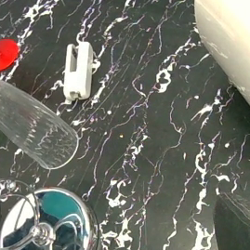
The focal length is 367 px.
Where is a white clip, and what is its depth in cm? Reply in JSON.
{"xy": [77, 71], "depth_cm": 59.0}
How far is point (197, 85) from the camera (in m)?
0.550
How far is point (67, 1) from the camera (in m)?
0.703
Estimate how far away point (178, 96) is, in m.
0.552
